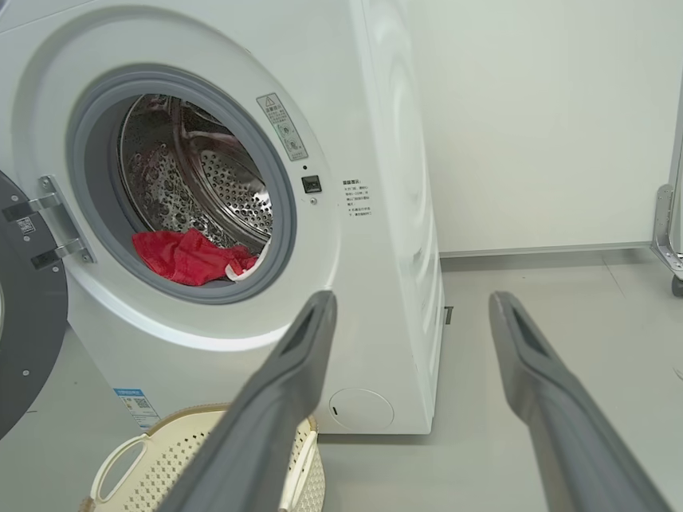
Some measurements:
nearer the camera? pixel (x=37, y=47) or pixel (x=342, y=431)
pixel (x=37, y=47)
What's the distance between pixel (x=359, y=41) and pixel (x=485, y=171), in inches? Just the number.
25.2
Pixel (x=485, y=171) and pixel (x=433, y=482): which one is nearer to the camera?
pixel (x=433, y=482)
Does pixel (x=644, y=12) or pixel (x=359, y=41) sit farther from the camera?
pixel (x=644, y=12)
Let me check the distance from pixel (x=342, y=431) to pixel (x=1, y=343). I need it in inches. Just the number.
19.1
